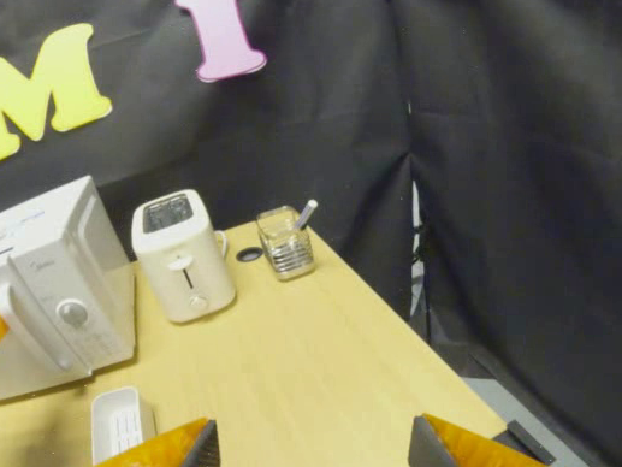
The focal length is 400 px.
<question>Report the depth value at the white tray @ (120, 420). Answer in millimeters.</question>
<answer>378</answer>
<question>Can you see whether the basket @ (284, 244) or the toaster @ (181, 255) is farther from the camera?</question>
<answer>basket</answer>
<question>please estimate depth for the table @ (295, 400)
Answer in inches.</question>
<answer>16</answer>
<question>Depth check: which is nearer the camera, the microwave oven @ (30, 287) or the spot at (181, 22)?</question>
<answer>microwave oven @ (30, 287)</answer>
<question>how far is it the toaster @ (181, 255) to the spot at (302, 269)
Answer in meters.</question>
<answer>0.21</answer>
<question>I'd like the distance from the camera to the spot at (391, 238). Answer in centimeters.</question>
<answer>115</answer>
